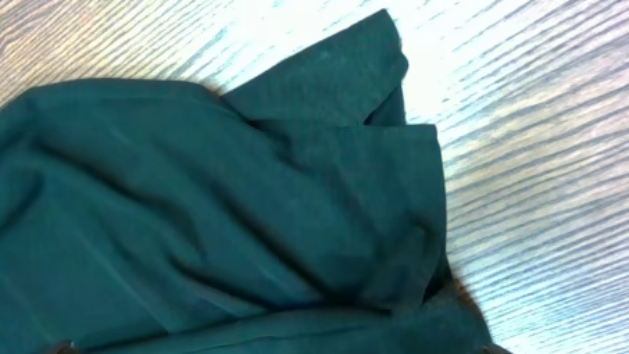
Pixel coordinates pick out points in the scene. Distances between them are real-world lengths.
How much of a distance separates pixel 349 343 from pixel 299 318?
3.4cm

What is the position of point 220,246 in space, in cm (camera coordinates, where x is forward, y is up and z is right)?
(29.4, -4.6, -6.3)

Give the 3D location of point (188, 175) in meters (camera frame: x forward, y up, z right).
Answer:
(0.292, 0.001, -0.083)

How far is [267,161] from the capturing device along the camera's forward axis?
0.917ft

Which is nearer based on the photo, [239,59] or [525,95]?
[525,95]

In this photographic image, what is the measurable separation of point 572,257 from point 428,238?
7.7cm

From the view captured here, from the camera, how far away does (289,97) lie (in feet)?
0.899

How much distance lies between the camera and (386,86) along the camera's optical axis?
26.3 centimetres

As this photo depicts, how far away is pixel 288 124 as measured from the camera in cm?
27.6

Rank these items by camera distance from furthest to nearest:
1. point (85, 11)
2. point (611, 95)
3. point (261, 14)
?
point (85, 11)
point (261, 14)
point (611, 95)

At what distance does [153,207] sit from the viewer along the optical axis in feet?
0.980

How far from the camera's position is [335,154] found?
273 millimetres

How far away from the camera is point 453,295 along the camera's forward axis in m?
0.266

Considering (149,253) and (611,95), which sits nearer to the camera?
(611,95)

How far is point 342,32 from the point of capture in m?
0.267

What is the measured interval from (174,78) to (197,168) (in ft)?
0.202

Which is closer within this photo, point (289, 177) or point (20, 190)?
point (289, 177)

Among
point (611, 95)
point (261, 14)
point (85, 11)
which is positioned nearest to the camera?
point (611, 95)

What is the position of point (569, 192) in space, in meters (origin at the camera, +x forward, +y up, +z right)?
(0.254, -0.009, 0.137)

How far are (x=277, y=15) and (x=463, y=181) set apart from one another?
0.480 ft

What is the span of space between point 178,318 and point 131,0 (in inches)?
8.54

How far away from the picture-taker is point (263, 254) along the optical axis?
0.284 m

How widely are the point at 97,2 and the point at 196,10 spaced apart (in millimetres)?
74
